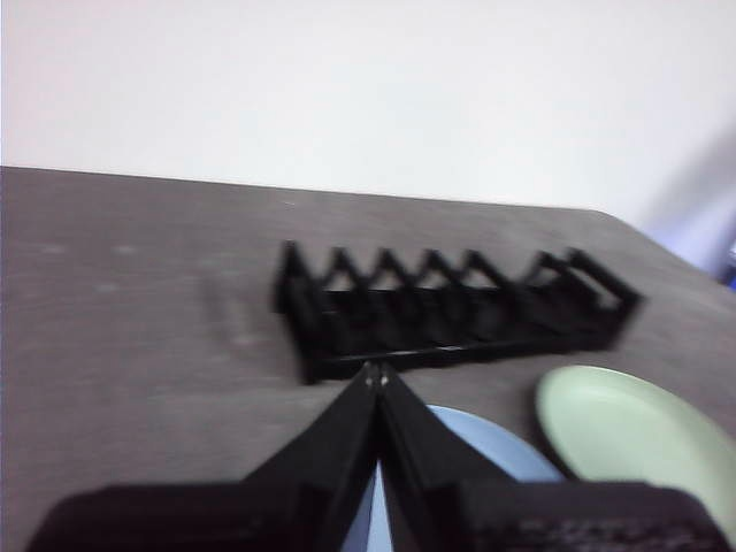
(1) Relative to the photo, should the green plate at column 627, row 437 be pushed down or up so it arrives at the rack at column 454, row 308?
Solution: up
(2) Left or right: which way does the green plate at column 627, row 437 travel to reach the rack at column 454, row 308 in this shot?
Solution: left
